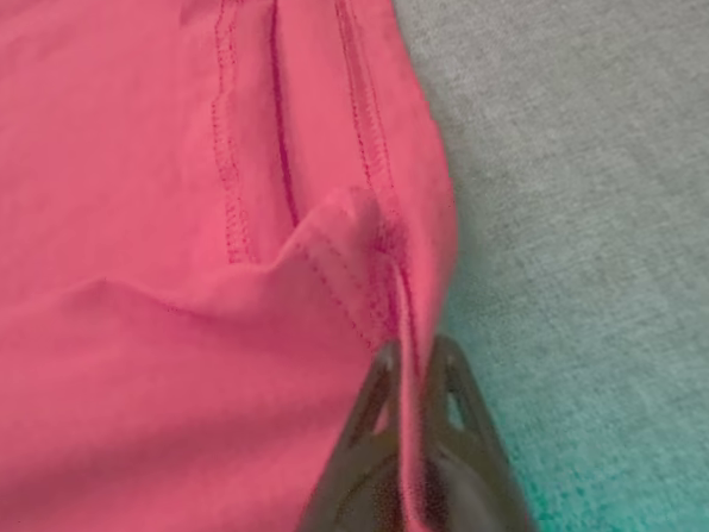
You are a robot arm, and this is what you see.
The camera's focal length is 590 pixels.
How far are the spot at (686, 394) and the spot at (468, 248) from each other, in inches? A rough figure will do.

2 in.

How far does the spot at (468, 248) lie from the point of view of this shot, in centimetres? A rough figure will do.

12 cm.

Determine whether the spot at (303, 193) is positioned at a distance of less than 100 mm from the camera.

No.

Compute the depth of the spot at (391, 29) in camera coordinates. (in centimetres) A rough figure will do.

16 cm.

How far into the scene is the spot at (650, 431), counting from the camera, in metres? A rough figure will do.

0.10 m.

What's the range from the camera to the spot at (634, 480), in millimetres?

95 mm.

